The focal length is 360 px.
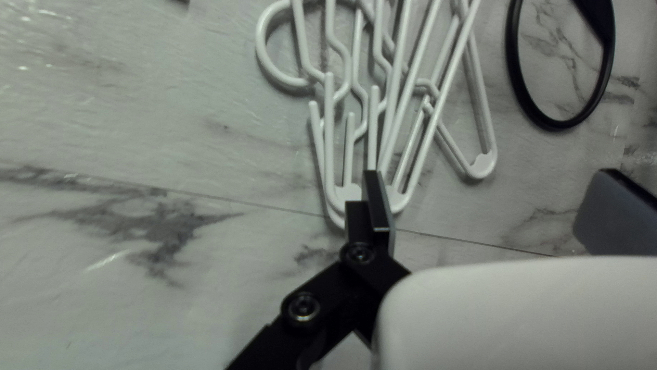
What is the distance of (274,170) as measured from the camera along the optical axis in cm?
21.0

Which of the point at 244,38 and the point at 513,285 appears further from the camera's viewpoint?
the point at 244,38

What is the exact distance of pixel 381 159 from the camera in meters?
0.246

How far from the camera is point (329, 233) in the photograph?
0.771 ft

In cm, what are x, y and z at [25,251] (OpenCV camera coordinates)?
(-13.3, 2.7, 15.8)

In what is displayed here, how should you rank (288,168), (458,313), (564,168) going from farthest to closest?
(564,168) → (288,168) → (458,313)

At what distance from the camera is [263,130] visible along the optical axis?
20.3cm

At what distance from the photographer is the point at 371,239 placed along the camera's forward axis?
0.358 feet

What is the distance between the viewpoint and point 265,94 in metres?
0.201

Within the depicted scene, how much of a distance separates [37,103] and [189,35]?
71 mm

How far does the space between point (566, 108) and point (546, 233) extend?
0.123m

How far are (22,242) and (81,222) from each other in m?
0.023

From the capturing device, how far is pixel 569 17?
1.099 feet

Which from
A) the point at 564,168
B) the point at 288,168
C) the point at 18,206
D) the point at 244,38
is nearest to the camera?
the point at 18,206

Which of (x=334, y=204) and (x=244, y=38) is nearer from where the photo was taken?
(x=244, y=38)

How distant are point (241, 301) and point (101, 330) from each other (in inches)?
2.74

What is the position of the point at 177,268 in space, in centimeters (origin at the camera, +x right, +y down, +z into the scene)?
(-8.0, 4.2, 19.1)

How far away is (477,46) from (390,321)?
270 millimetres

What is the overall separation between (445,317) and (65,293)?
0.177 meters

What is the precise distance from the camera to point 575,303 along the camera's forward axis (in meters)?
0.068

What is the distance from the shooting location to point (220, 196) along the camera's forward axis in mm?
196

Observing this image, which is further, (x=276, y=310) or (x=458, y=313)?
(x=276, y=310)

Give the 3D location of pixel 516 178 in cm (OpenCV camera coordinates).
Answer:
(16.7, -0.9, 32.5)
